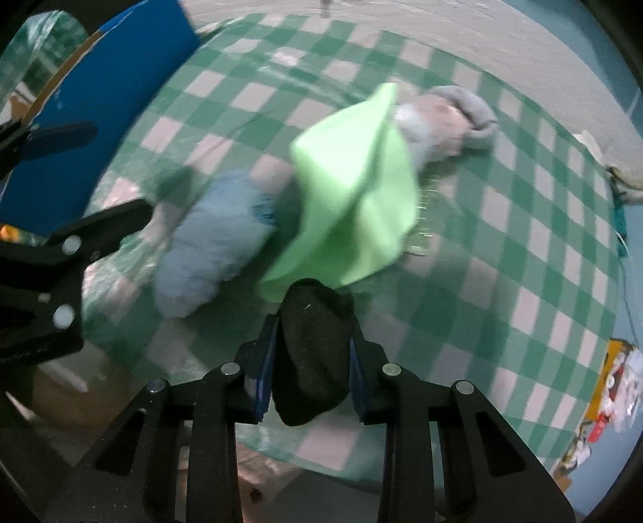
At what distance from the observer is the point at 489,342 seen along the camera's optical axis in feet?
0.47

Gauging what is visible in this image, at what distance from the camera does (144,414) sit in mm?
50

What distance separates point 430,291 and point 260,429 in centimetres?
13.9

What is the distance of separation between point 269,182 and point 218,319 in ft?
0.34

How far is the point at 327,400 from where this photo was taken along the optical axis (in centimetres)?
8.9

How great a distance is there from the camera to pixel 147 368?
5.26 inches

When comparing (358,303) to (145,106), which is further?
(145,106)

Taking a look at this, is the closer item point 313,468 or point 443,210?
point 313,468

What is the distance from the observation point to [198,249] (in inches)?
4.74

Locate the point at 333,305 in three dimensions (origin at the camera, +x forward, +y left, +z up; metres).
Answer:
(0.110, -0.010, -0.020)

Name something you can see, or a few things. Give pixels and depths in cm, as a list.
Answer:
- green-checked plastic cloth (482,257): 15.8 cm
- black sock (314,354): 9.5 cm

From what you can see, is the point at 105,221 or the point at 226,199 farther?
the point at 226,199

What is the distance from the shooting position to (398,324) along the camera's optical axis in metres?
0.15

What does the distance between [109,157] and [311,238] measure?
242 mm

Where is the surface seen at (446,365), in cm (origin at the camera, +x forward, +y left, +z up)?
(14.0, -9.2, -7.2)

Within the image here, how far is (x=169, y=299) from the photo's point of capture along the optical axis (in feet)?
0.38

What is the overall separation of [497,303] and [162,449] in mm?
213

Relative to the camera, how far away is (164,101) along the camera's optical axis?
0.18 m
